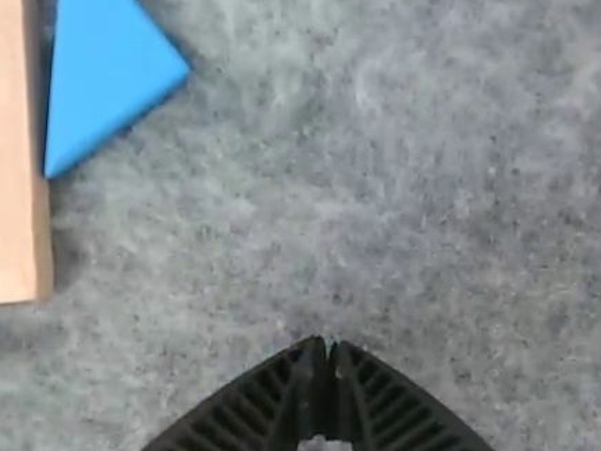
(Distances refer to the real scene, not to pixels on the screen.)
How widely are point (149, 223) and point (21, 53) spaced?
0.130 feet

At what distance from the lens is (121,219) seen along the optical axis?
0.133 m

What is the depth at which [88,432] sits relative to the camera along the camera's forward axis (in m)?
0.130

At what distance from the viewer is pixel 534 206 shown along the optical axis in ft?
0.462

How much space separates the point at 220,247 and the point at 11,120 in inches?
1.83

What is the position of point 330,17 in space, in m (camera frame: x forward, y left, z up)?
(0.138, -0.007, 0.045)

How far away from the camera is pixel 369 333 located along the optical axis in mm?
136

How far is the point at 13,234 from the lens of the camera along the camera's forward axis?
128mm

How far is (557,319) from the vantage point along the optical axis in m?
0.140

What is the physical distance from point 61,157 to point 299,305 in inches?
2.17

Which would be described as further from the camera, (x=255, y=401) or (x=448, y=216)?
(x=448, y=216)

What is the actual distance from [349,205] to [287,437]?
52 mm

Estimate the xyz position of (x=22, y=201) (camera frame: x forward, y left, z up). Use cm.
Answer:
(12.8, 5.4, 0.5)

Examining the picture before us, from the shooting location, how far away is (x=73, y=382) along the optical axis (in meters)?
0.130

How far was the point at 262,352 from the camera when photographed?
134 millimetres

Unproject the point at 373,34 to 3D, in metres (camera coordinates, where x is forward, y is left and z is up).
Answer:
(0.139, -0.016, 0.042)

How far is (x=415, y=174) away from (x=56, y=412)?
8.9cm

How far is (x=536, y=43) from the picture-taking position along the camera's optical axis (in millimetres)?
142

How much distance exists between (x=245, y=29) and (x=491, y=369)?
3.61 inches

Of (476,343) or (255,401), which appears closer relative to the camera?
(255,401)
